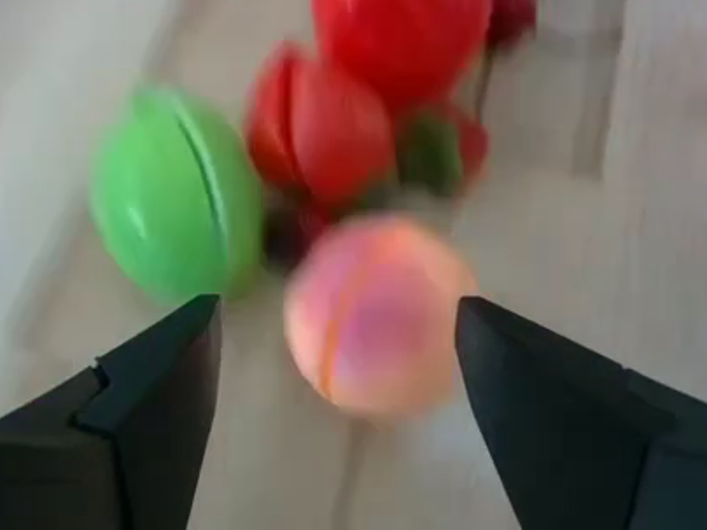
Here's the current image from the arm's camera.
### If sunlight bounced off a mirror at the green fruit located at (x=175, y=209) and landed on the pink-orange peach, which way in the frame would the reflected light travel, left or right?
right

### Turn the picture a full 360 degrees. Is the pink-orange peach now to the left or right of the green fruit located at (x=175, y=209)?
right

